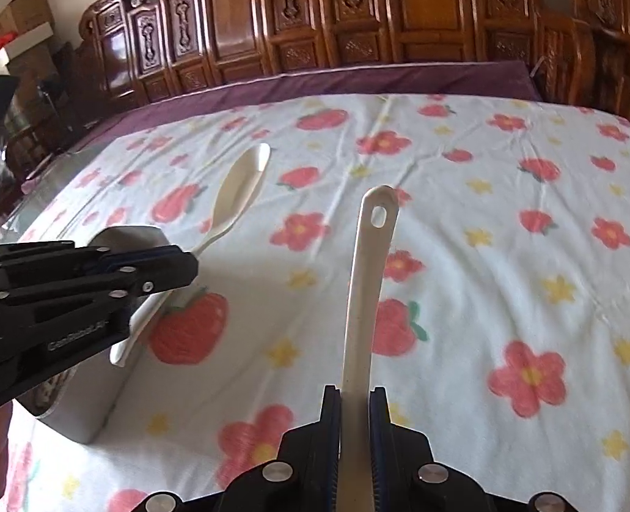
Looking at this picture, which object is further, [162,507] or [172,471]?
[172,471]

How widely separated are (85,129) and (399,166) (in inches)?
73.44

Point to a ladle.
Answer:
(366,286)

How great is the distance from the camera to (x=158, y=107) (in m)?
1.378

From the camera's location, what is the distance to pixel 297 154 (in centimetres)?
48.6

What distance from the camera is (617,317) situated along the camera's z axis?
0.707ft

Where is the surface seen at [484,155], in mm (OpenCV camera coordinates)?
(193, -122, 398)

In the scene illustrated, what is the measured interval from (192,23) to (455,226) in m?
1.463

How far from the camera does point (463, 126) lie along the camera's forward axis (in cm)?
45.7

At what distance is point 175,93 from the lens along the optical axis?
1467 millimetres

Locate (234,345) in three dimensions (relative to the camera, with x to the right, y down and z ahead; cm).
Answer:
(-6.4, 6.8, 28.6)

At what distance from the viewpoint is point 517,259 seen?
0.915 ft

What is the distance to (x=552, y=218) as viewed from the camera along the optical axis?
0.304 m

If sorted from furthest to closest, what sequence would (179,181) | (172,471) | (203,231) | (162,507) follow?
1. (179,181)
2. (203,231)
3. (172,471)
4. (162,507)

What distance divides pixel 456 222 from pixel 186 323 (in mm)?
257

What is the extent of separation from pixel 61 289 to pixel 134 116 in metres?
1.608

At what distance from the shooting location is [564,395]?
0.623ft

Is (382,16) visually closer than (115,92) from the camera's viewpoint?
Yes
